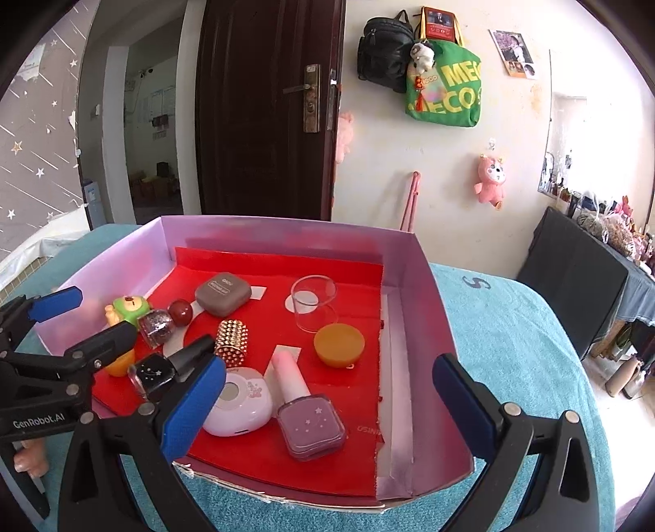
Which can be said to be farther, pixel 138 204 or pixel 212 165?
pixel 138 204

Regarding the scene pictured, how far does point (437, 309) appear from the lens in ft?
0.478

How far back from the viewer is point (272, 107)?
2.412 ft

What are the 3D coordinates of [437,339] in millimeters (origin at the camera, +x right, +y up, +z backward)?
(65, -33, -137)

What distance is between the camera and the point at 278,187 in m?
0.913

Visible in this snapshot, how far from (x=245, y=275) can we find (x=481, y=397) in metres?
0.250

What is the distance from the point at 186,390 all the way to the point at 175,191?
437.4 cm

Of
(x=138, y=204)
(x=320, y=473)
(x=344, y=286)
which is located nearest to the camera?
(x=320, y=473)

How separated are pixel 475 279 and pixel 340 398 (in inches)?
9.75

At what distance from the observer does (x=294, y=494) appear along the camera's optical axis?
0.328ft

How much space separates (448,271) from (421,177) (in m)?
0.870

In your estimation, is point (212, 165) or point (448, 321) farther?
point (212, 165)

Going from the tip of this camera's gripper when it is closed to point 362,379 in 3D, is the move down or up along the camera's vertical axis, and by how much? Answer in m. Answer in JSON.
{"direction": "down", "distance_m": 0.031}

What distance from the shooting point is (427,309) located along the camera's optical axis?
16.4 cm

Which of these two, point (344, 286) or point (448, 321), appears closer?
point (448, 321)

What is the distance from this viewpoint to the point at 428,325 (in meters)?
0.158

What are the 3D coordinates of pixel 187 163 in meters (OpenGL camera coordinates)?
(-0.804, 0.691, -1.151)

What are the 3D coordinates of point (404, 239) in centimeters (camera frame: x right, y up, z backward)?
(7.4, 4.3, -23.4)

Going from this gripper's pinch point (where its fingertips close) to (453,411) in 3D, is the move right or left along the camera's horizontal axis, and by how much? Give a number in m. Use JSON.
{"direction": "right", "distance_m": 0.047}

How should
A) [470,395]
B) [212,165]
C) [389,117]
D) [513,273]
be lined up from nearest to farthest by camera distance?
[470,395], [389,117], [212,165], [513,273]

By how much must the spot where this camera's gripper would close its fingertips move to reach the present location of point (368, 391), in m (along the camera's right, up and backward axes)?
(0.026, -0.038, -0.031)

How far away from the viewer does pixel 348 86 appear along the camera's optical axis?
0.828 m

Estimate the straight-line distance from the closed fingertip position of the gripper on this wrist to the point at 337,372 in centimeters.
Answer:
5.2

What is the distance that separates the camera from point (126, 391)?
0.432 feet

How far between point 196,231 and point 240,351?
170 millimetres

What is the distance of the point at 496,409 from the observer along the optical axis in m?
0.060

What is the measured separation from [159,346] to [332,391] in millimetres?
151
